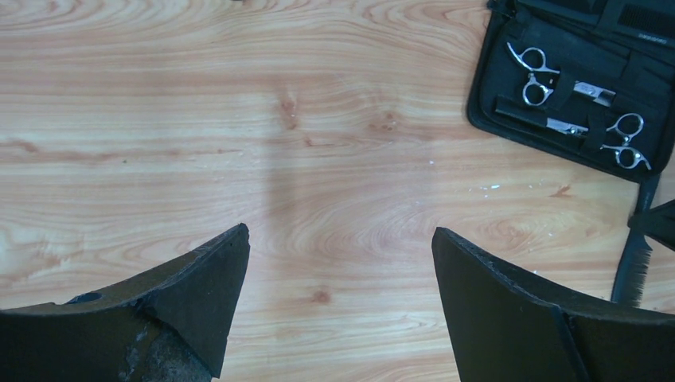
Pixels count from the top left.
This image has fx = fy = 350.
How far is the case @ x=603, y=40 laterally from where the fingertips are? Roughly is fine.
It's 26 centimetres to the right.
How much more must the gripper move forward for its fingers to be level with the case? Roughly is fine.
The case is 25 centimetres ahead.
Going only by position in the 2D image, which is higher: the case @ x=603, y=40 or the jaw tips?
In the 2D image, the case @ x=603, y=40 appears higher than the jaw tips.
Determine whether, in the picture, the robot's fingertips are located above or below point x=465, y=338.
The robot's fingertips appear above point x=465, y=338 in the picture.
